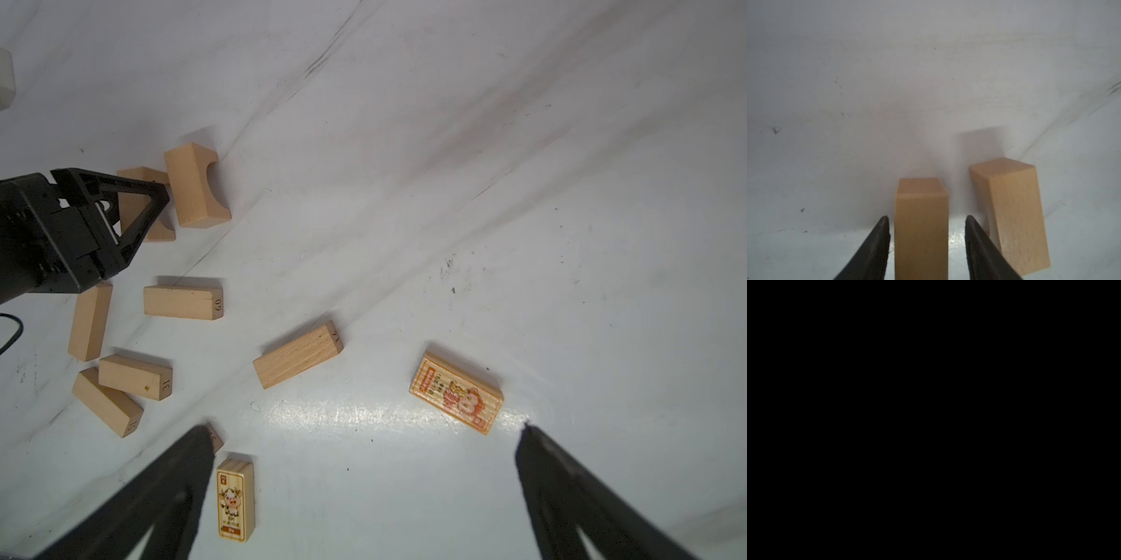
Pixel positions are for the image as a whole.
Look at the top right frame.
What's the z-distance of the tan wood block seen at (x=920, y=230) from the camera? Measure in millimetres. 84 millimetres
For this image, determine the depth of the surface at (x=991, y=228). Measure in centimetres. 9.9 centimetres
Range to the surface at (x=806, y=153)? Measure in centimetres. 10.2 centimetres
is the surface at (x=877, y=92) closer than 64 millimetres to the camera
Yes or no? No
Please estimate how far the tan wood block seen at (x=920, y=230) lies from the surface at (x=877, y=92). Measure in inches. 3.3 inches
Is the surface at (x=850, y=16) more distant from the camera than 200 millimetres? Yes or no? No
